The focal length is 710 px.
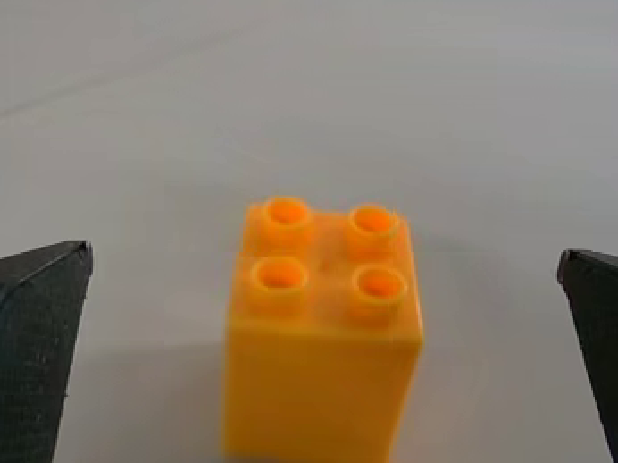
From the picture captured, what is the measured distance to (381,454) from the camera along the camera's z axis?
125 mm

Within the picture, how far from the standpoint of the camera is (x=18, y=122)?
0.686 ft

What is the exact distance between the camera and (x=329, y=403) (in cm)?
11.9

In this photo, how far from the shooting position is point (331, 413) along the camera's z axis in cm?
12.1

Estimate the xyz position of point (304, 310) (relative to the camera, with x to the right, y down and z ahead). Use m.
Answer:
(-0.001, 0.013, 0.115)

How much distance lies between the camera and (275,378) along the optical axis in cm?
11.7

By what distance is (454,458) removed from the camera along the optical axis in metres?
0.128

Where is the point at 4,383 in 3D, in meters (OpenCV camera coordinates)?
(-0.030, 0.015, 0.068)

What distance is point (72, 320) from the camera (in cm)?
9.2

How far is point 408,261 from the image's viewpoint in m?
0.123

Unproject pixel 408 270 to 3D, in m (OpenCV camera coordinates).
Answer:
(0.017, 0.007, 0.122)

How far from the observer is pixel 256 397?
0.391 ft
